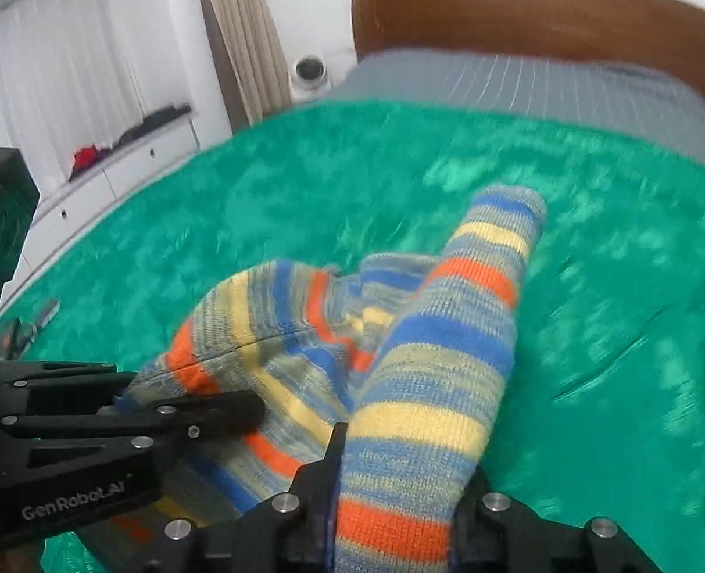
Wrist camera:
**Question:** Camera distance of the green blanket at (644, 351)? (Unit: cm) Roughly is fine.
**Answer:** 20 cm

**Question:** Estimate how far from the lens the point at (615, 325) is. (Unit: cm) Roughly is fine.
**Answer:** 22 cm

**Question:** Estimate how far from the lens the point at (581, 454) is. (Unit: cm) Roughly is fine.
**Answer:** 16 cm

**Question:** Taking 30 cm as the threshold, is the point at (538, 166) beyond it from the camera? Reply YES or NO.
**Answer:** YES

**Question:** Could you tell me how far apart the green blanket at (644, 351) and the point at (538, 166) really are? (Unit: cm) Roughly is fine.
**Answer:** 37 cm

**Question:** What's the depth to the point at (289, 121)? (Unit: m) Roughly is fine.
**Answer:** 0.99 m

